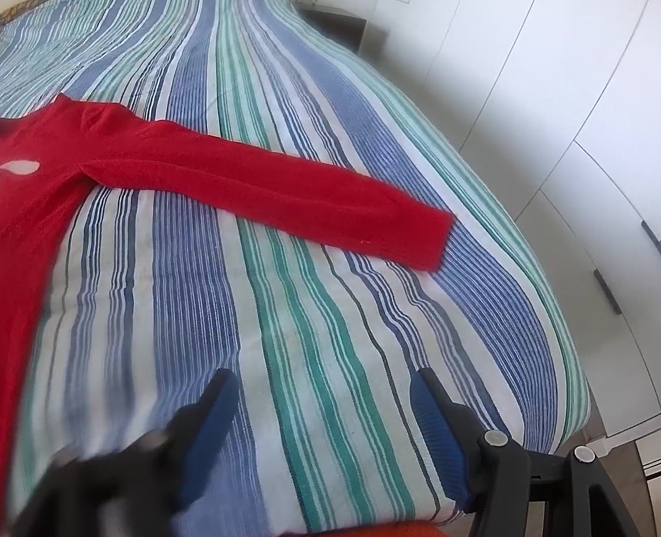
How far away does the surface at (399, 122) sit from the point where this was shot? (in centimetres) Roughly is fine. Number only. 36
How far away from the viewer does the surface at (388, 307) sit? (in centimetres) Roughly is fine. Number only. 21
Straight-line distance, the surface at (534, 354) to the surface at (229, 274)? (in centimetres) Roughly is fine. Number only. 22
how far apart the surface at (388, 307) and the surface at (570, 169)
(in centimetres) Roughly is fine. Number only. 101
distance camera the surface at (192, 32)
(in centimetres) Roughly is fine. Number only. 64
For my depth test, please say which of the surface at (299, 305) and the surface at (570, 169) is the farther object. surface at (570, 169)
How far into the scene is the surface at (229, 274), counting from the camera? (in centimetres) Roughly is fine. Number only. 22
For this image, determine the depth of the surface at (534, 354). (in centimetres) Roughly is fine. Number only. 18
